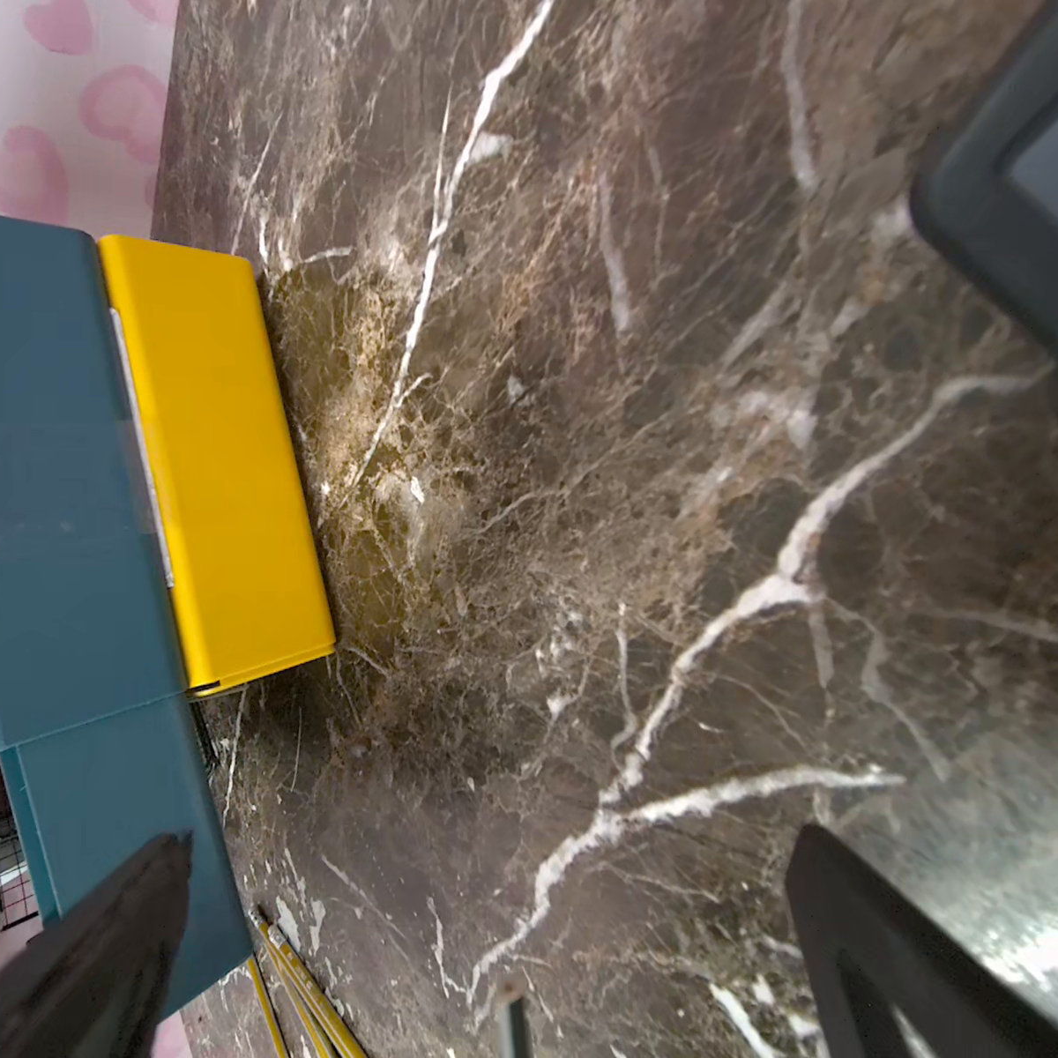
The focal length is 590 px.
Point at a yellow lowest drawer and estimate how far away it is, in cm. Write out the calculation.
Location: (249, 604)
Edges: (176, 246), (265, 674)
Span in pixels = √((265 − 176)² + (674 − 246)²) = 437 px
Real span ≈ 20.4 cm
Depth = focal length × real span / span in pixels = 590 × 20.4 / 437 = 27.5 cm
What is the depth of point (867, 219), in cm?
12.9
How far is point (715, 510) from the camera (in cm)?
16.1
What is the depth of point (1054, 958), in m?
0.122
